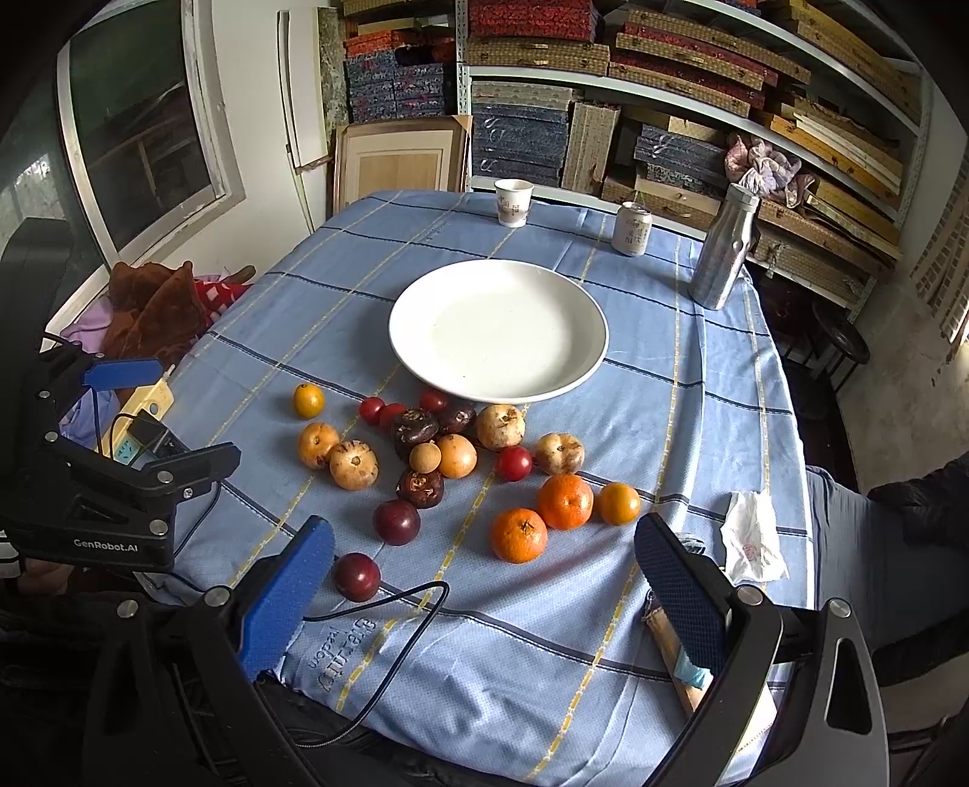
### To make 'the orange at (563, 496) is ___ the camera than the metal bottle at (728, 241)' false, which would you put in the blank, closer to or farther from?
Farther from

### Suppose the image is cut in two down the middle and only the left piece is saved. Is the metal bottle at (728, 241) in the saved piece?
No

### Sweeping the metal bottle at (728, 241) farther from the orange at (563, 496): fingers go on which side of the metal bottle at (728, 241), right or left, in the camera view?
Left

